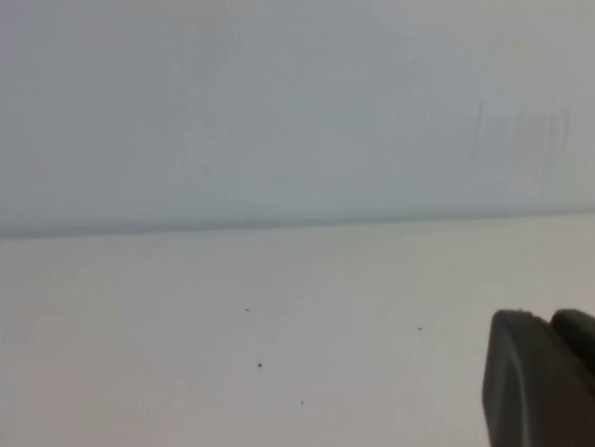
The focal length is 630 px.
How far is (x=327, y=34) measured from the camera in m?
0.647

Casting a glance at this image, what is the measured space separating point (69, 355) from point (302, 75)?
1.176ft

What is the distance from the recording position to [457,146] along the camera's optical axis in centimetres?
71.3

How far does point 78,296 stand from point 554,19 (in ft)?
1.814

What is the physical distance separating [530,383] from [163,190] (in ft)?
2.114

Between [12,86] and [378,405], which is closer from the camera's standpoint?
[378,405]

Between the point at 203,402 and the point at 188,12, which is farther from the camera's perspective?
the point at 188,12

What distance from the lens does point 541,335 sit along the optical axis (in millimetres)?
97

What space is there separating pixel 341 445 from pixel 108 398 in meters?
0.164

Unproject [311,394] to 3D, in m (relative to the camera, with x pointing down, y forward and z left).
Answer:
(0.114, 0.423, -0.009)

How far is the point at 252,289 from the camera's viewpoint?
584mm

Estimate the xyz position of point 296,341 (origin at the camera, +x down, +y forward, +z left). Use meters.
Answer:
(0.092, 0.488, 0.001)

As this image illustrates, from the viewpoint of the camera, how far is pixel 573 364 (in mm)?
88

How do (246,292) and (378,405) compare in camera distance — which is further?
(246,292)

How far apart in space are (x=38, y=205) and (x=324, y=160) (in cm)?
31.7

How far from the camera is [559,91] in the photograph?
2.291ft

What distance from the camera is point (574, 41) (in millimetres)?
676

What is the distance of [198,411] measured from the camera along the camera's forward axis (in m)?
0.410

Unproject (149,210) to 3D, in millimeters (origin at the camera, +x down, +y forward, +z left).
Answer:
(-14, 709, 166)

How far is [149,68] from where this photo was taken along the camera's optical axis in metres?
0.643

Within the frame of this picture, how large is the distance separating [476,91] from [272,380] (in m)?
0.413
